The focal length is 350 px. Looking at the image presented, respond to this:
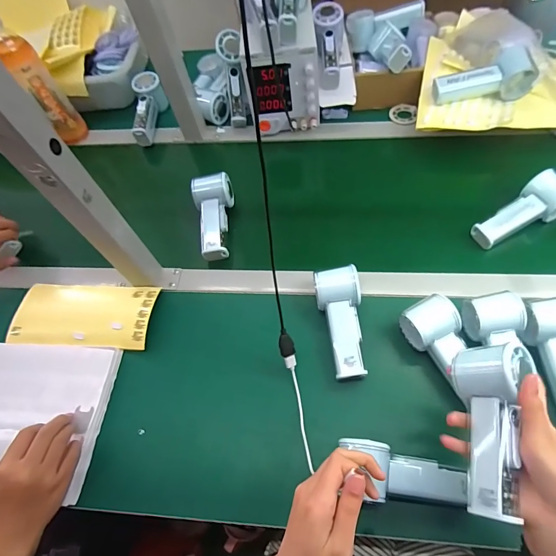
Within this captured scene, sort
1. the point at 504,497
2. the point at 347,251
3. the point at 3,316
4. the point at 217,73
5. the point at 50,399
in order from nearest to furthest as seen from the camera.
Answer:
the point at 504,497 < the point at 50,399 < the point at 3,316 < the point at 217,73 < the point at 347,251

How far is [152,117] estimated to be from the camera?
775 millimetres

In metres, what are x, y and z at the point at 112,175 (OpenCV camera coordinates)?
(-0.397, -0.243, 0.908)

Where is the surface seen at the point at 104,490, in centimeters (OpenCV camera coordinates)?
(-22.0, 27.2, 44.7)

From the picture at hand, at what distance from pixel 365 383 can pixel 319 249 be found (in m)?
0.489

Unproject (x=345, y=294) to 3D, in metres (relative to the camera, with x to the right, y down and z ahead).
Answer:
(0.091, 0.023, 0.465)

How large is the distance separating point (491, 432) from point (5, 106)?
507 millimetres

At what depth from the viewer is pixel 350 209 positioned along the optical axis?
0.860m

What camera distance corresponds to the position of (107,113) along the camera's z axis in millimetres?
833

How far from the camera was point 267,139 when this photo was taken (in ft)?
2.352

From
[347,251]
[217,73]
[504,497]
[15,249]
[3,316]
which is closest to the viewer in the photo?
[504,497]

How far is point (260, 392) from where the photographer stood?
529 millimetres

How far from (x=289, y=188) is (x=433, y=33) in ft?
1.377

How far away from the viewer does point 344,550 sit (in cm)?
25.4

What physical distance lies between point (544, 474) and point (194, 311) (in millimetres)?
457

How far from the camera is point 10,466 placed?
0.387 metres

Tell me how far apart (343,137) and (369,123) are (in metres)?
0.055

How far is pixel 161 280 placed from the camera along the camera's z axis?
0.575m

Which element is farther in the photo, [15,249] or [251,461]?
[15,249]

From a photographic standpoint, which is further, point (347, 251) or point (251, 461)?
point (347, 251)

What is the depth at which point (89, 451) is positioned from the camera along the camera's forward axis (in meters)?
0.449

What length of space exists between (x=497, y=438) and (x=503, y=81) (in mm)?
577

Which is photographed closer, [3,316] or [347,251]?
[3,316]
